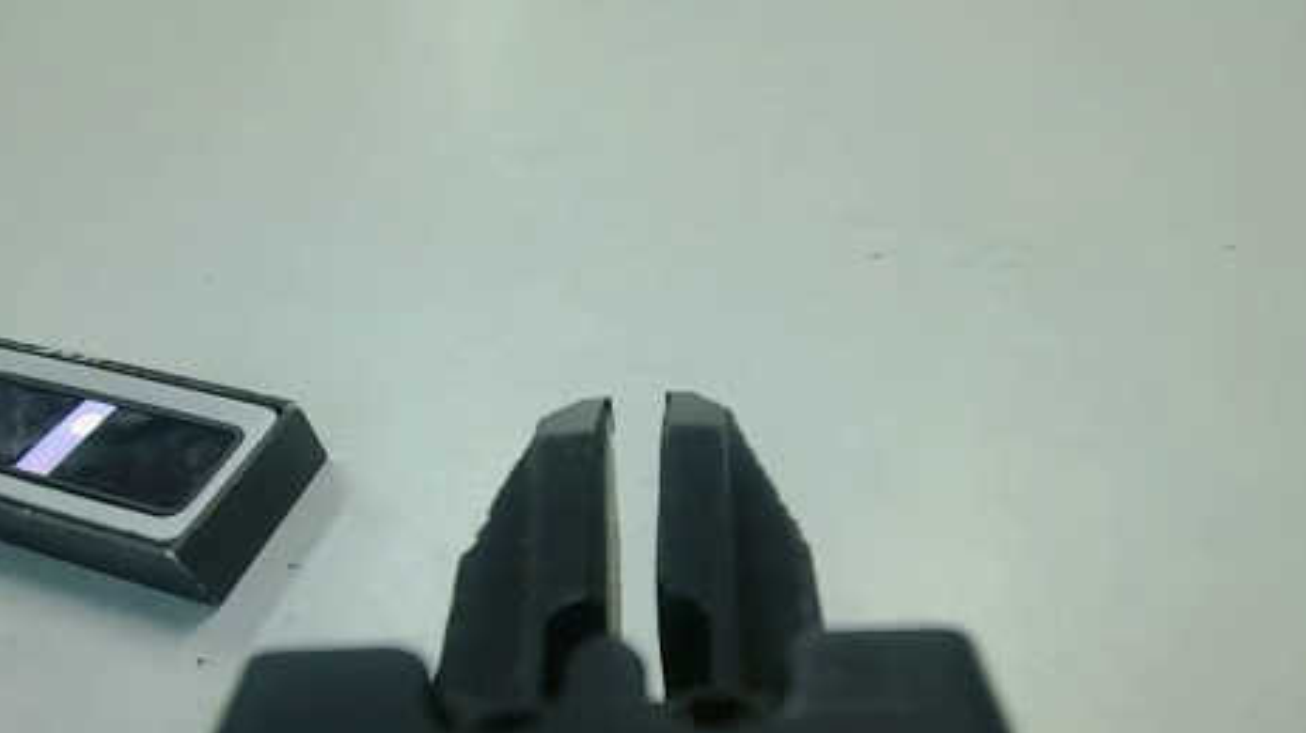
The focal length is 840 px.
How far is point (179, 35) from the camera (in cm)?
41.6
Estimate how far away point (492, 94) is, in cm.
35.2
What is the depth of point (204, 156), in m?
0.338
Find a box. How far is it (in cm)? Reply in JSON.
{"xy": [193, 545], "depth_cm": 18.8}
